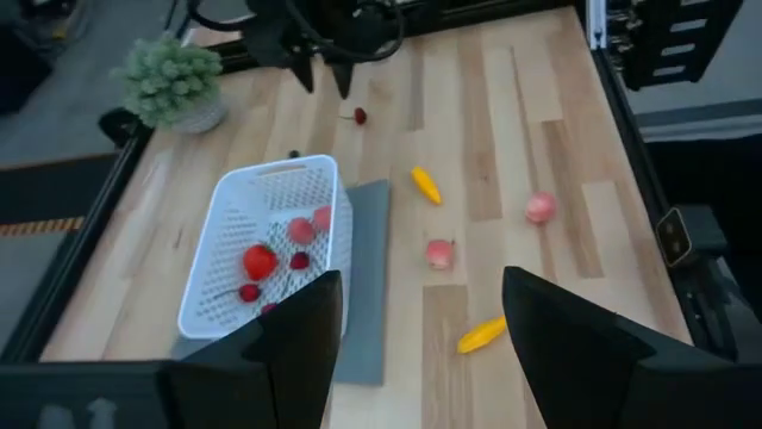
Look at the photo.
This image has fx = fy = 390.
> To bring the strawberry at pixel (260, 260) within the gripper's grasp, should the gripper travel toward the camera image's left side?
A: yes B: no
A
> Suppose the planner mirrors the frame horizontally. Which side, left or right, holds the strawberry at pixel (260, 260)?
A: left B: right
B
